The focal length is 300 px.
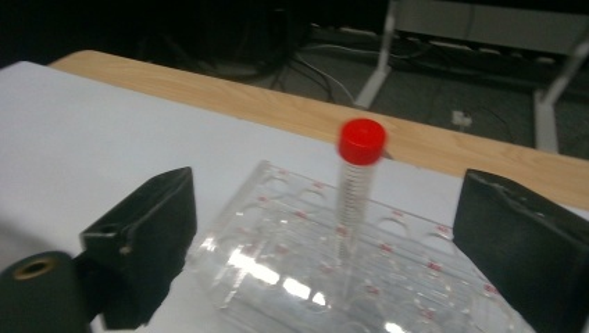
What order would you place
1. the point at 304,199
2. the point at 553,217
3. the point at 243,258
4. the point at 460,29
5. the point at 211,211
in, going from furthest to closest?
the point at 460,29
the point at 211,211
the point at 304,199
the point at 243,258
the point at 553,217

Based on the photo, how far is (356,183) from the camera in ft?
0.465

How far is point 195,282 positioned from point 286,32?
5.012 ft

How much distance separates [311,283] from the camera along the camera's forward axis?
0.143 metres

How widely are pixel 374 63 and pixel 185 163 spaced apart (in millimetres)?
1635

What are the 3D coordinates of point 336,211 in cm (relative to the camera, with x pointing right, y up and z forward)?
(2.3, -2.5, 16.4)

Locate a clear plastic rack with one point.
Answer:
(361, 278)

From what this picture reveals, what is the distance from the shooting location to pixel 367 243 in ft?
0.517

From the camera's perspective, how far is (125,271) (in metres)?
0.061

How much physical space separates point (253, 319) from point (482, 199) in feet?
0.559

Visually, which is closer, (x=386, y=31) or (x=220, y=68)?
(x=386, y=31)

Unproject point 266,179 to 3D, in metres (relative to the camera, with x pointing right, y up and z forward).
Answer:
(-0.018, -0.008, 0.189)

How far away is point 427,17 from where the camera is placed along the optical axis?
1386 mm

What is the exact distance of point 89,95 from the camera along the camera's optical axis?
0.398 metres

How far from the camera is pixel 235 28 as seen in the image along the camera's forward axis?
1.398m

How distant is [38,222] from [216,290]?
175 mm

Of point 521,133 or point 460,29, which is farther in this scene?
point 460,29

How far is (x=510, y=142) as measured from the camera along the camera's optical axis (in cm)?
120.4
